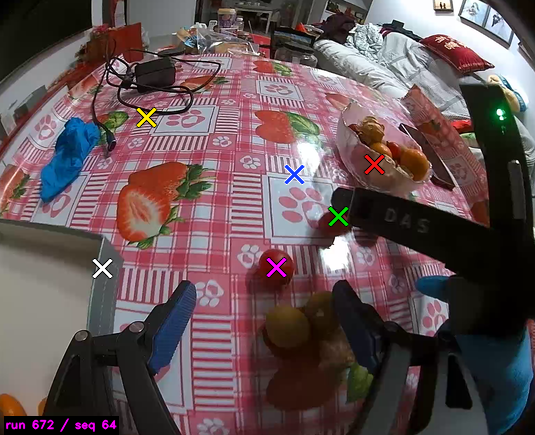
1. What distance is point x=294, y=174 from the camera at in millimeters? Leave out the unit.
199
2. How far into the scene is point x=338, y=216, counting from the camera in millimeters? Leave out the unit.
167
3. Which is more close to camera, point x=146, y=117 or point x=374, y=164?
point x=374, y=164
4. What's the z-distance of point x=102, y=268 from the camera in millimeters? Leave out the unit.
94
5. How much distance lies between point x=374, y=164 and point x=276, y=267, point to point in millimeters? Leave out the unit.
134
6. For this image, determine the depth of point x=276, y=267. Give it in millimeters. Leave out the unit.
127
